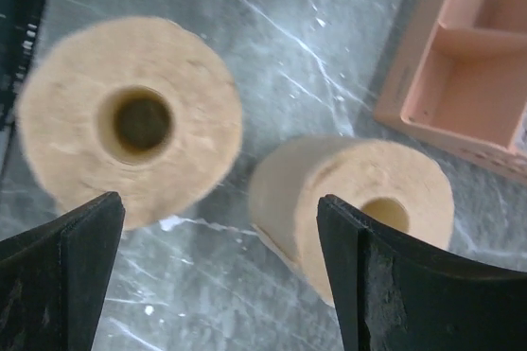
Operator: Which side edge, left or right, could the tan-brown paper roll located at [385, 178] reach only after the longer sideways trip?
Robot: left
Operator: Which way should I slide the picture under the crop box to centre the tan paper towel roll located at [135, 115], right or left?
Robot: right
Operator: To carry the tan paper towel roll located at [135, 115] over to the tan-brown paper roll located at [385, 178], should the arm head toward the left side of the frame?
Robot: no
